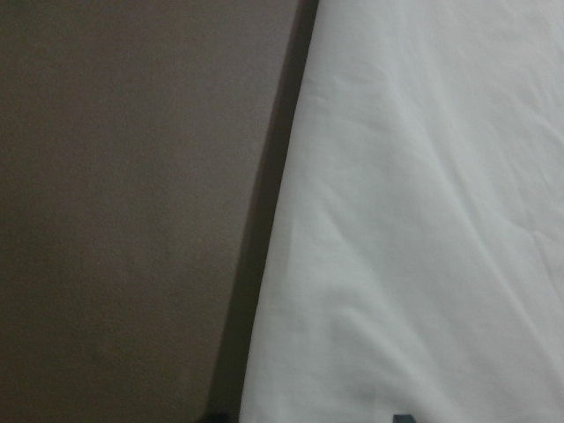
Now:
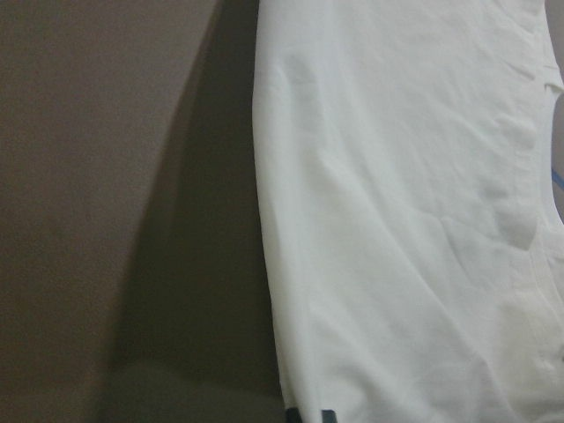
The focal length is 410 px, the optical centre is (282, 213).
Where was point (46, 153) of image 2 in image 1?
[121, 182]
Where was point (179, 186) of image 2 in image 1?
[262, 213]
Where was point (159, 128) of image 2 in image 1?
[239, 148]
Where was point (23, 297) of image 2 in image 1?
[100, 350]
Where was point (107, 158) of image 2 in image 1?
[186, 184]
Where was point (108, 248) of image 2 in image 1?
[190, 288]
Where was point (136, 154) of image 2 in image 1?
[216, 179]
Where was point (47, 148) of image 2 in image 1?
[122, 176]
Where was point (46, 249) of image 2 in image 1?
[124, 293]
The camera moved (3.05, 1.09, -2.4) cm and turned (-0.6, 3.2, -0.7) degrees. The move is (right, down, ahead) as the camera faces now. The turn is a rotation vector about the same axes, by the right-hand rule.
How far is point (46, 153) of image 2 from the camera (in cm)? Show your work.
Same point in image 1: (121, 182)
Lens distortion: small
Without the rotation = (121, 182) rotated by (0.6, -3.2, 0.7) degrees = (94, 175)
Disparity in x = 94 − 46 = 48 px
Pixels from centre = 94 − 282 = -188 px
Depth = (focal length × move right − pixels from centre × move ahead) / disparity = (410 × 3.05 − (-188) × (-2.4)) / 48 = (1250.5 − 451.2) / 48 = 799.3 / 48 = 16.7 cm
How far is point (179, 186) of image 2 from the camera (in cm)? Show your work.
Same point in image 1: (262, 213)
Lens distortion: small
Without the rotation = (262, 213) rotated by (0.6, -3.2, 0.7) degrees = (239, 208)
Disparity in x = 239 − 179 = 60 px
Pixels from centre = 239 − 282 = -43 px
Depth = (focal length × move right − pixels from centre × move ahead) / disparity = (410 × 3.05 − (-43) × (-2.4)) / 60 = (1250.5 − 103.2) / 60 = 1147.3 / 60 = 19.1 cm
